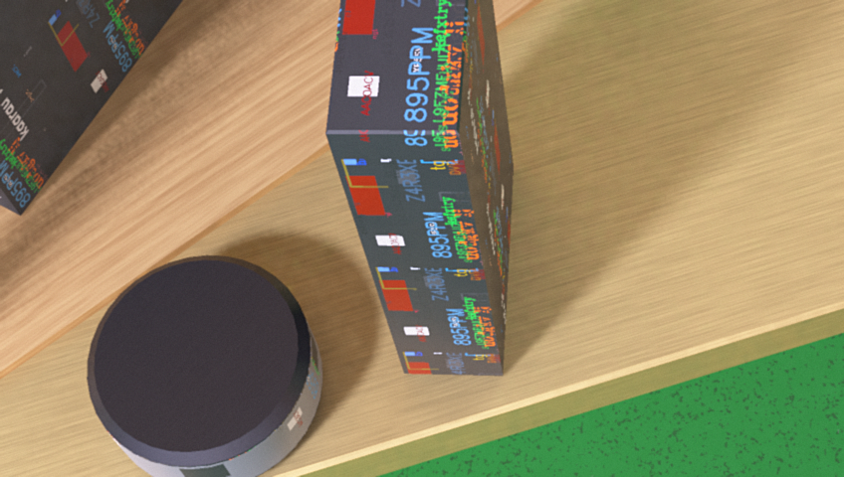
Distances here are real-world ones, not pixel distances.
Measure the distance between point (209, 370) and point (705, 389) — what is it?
973 mm

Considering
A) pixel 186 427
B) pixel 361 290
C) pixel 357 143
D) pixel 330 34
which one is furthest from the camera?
pixel 330 34

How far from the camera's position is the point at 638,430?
1486 mm

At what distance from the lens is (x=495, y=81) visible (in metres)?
0.562

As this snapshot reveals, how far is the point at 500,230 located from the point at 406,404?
0.257 feet

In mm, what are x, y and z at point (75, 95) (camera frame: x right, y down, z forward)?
(-143, -59, 661)

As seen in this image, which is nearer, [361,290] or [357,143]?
[357,143]

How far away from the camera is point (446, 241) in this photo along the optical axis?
0.512 meters

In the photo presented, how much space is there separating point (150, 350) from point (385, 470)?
0.105 m

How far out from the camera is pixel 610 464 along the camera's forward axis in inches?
58.05

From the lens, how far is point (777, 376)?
4.904 feet

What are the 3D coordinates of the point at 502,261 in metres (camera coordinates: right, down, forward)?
(0.030, 0.009, 0.602)

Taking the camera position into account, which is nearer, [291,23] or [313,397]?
[313,397]

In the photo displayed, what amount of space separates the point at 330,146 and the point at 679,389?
3.559 ft

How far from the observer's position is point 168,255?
0.649 meters

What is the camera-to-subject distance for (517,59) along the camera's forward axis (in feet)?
2.223

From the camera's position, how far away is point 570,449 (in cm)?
148.5
